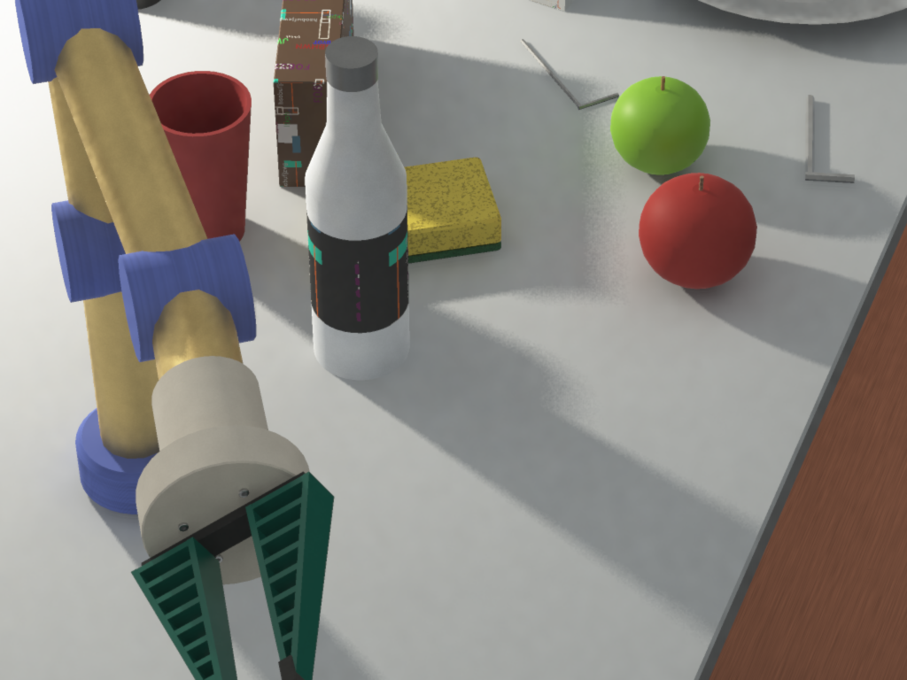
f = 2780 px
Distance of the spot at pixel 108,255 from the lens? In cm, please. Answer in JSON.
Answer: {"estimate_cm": 151}
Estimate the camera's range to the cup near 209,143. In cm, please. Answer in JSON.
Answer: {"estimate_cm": 173}
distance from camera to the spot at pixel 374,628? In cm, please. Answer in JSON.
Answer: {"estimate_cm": 157}
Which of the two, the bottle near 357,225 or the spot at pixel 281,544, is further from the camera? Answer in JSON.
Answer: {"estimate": "bottle near 357,225"}
